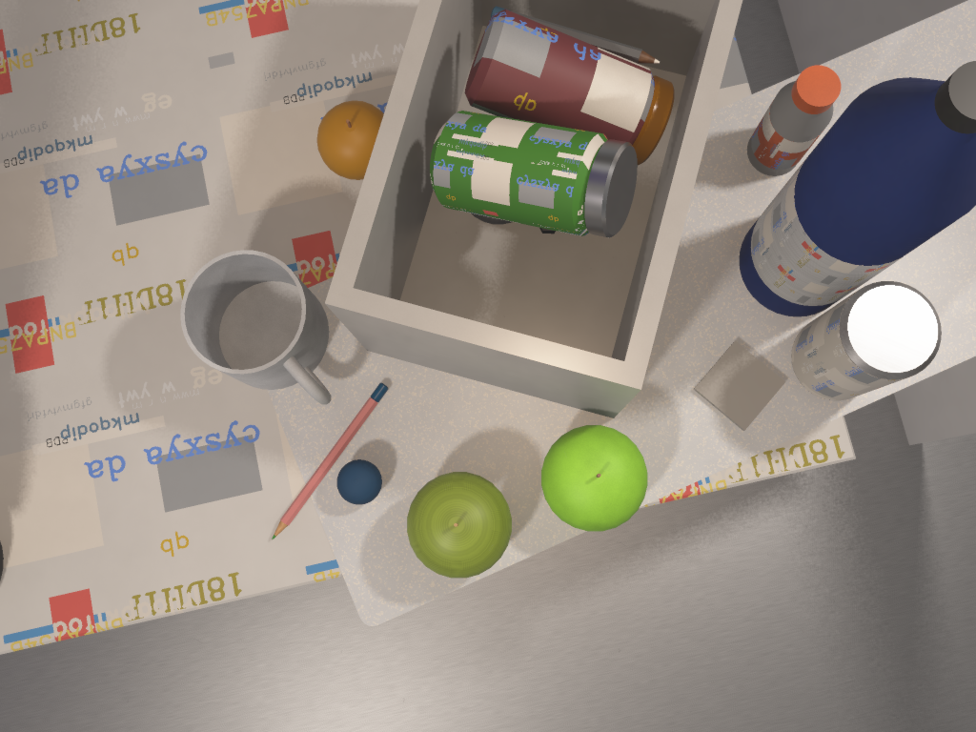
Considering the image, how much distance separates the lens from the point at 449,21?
66.6cm

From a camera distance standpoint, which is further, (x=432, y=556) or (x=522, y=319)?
(x=522, y=319)

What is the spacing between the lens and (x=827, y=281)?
65.1 centimetres

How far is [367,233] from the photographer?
603 millimetres

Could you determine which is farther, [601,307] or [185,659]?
[185,659]

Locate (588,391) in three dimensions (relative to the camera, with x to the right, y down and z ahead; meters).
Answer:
(0.067, 0.017, 0.648)

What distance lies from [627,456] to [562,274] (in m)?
0.16

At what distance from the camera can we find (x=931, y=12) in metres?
1.09

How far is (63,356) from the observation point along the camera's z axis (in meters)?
0.77

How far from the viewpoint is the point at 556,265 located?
0.77 m

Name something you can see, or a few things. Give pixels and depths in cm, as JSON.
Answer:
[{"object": "can", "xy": [867, 341], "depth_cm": 63.1}, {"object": "mug", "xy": [256, 322], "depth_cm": 76.6}]

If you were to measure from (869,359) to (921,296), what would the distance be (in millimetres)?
55

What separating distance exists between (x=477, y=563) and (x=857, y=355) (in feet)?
0.95

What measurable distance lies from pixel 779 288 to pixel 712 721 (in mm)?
870

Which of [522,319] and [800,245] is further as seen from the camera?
[522,319]

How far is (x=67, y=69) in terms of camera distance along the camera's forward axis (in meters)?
0.81

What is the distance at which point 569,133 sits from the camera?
1.961 ft

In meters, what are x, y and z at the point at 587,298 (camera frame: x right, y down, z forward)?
(0.078, -0.053, 0.762)
